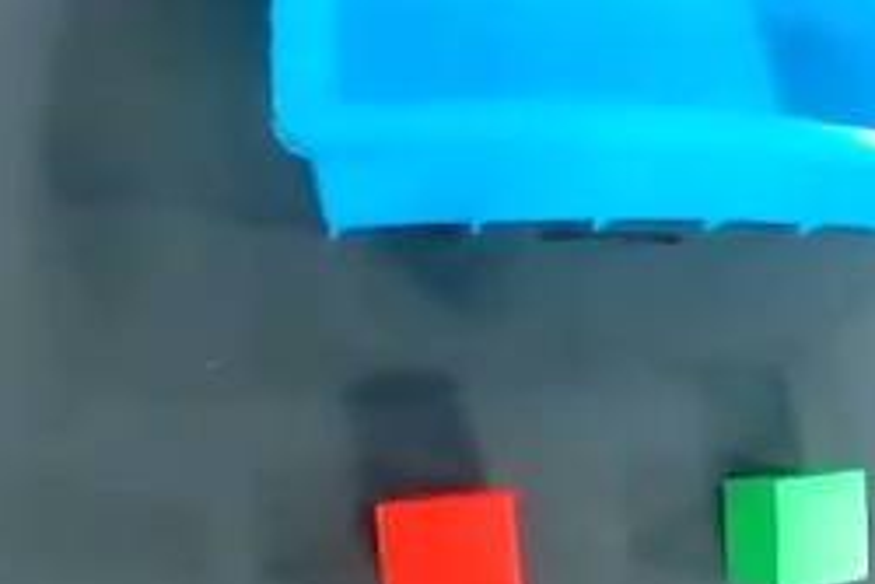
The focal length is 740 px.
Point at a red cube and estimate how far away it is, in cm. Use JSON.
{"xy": [446, 561], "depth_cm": 15.8}
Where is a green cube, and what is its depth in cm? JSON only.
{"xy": [792, 529], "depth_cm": 16.0}
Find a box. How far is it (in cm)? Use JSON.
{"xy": [652, 180], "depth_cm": 15.8}
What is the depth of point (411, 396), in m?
0.189
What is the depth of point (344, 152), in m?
0.131
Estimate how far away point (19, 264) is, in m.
0.189
